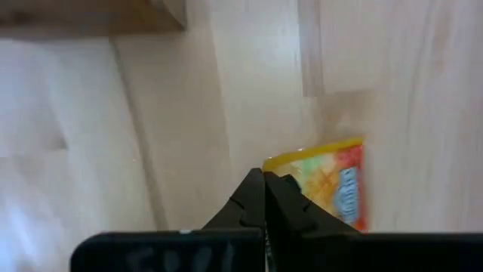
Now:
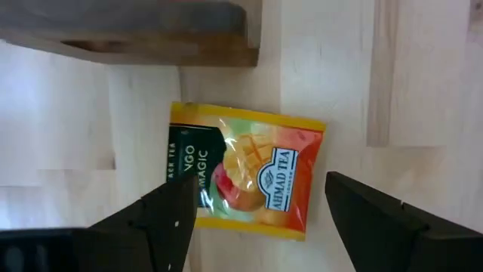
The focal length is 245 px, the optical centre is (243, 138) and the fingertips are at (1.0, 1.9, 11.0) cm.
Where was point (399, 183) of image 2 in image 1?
[338, 127]
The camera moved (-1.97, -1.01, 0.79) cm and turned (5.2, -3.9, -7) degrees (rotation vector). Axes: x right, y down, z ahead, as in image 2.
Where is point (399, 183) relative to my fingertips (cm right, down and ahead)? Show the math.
In image 1: (338, 127)
Lens distortion: small
Corrected for the turn = (338, 127) rotated by (-5.2, 3.9, 7) degrees = (357, 162)
Shift in x = 357 − 399 = -42 px
Pixels from centre = 357 − 243 = 114 px
Depth = (focal length × move right − pixels from centre × move ahead) ÷ shift = (245 × (-1.97) − 114 × 0.79) ÷ (-42) = (-482.65 − 90.06) ÷ (-42) = -572.71 ÷ (-42) = 13.6 cm
Right of the camera = (x − centre x) × depth ÷ focal length = (399 − 243) × 13.6 ÷ 245 = 8.7 cm
Down from the camera = (y − centre y) × depth ÷ focal length = (183 − 138) × 13.6 ÷ 245 = 2.5 cm
Offset = (right, down, depth) − fingertips = (8.7, 2.5, 13.6) − (1.0, 1.9, 11.0) = (7.7, 0.6, 2.6) cm
Between the fingers? no
